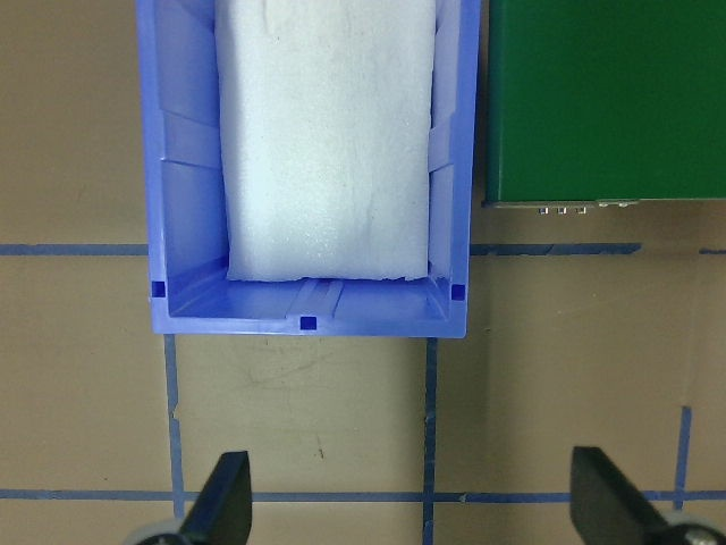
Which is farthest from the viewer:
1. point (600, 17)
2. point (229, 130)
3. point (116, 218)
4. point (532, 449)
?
point (532, 449)

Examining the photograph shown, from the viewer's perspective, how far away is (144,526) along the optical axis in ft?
1.660

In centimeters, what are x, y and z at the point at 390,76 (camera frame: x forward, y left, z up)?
(41.2, -1.9, 15.5)

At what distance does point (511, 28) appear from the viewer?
369mm

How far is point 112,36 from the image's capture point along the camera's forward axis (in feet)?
1.441

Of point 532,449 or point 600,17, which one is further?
point 532,449

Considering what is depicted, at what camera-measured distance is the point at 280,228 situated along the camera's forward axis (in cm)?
43.0

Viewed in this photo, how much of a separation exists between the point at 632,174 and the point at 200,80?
0.323 metres

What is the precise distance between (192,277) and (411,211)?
0.582 ft

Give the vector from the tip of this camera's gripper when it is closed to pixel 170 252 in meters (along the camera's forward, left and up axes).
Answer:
(0.178, 0.138, 0.072)

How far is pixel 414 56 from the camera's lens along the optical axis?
1.342 ft

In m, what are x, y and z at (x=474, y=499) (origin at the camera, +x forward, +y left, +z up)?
(0.503, -0.104, -0.215)

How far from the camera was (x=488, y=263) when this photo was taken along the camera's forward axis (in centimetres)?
46.8

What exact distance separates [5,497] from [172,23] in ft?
1.542

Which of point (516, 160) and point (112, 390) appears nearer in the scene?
point (516, 160)

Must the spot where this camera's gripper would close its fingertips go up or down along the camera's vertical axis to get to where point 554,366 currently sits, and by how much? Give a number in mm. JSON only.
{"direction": "down", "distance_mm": 26}

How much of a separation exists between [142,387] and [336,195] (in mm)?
256

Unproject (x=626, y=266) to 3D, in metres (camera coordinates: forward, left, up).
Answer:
(0.468, -0.232, 0.007)

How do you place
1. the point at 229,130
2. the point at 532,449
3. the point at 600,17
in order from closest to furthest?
the point at 600,17 < the point at 229,130 < the point at 532,449

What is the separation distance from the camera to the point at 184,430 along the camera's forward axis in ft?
1.619

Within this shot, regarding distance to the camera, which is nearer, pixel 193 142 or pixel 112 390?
pixel 193 142

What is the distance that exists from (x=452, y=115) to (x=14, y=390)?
1.517 ft

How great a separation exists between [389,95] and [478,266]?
0.165 meters

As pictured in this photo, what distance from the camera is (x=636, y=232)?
0.463m

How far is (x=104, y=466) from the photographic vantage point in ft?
1.638

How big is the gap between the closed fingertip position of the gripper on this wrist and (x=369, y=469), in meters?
0.362

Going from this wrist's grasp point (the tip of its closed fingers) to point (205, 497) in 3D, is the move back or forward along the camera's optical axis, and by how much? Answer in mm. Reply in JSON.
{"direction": "back", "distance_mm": 39}
